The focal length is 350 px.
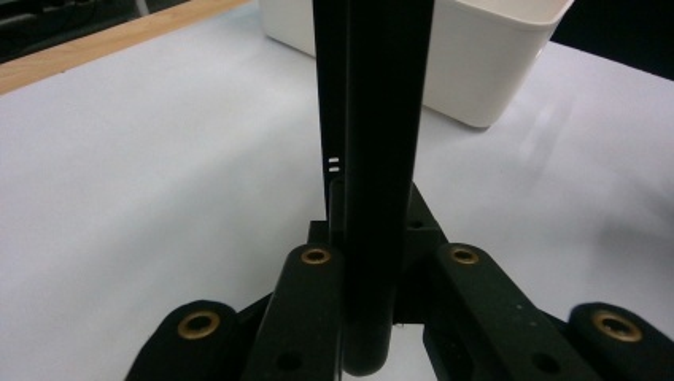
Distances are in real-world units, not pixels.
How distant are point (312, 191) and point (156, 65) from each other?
21.9 cm

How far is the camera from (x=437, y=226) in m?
0.09

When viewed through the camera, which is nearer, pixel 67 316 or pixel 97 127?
pixel 67 316

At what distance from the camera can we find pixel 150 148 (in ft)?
0.85

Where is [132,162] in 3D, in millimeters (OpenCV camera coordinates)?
(-147, -20, 247)

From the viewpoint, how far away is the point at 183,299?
185 mm

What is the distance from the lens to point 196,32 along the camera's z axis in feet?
1.25

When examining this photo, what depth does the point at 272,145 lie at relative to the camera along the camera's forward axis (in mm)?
268

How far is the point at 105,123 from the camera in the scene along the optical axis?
273mm

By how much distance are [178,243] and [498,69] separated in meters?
0.25

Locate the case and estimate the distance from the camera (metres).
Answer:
[369, 197], 0.069 metres

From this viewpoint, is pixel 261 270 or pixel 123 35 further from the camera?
pixel 123 35

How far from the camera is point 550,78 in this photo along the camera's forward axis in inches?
14.28

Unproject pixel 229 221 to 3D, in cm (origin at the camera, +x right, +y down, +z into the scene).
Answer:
(-6.8, 1.9, 22.0)

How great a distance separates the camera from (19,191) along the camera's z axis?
0.22 m

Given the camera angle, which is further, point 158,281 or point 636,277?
point 636,277

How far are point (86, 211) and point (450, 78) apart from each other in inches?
10.88

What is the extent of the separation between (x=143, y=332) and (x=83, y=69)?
0.28 meters
